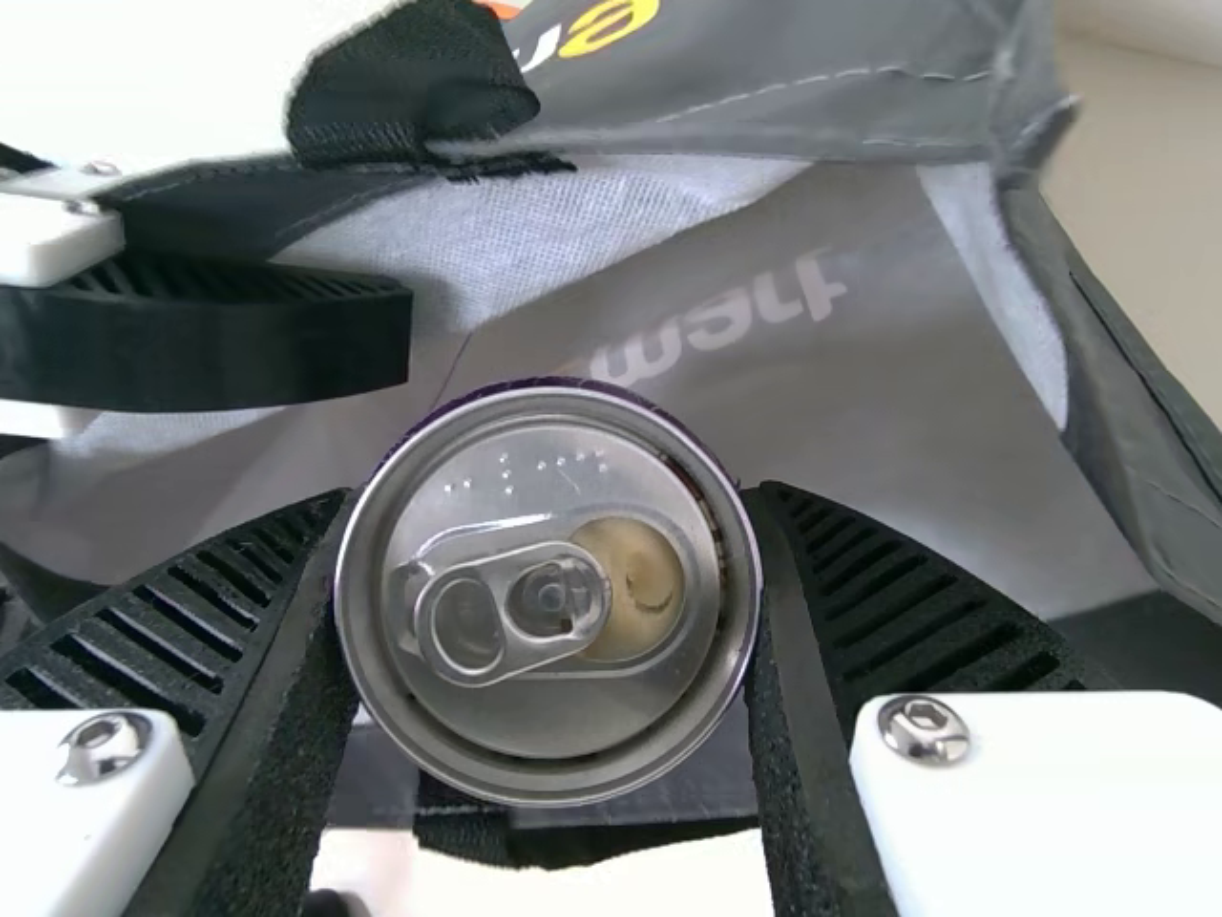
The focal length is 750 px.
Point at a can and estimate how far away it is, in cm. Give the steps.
Pixel: (548, 581)
Edge pixels: (347, 661), (749, 527)
Size in pixels = √((749 - 347)² + (661 - 527)²) = 424 px
Actual size ≈ 5.4 cm
Distance from the camera = focal length · actual size / size in pixels = 750 · 5.4 / 424 = 9.6 cm
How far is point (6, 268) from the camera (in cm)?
13.1
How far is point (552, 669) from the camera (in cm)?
9.7
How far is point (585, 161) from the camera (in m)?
0.145
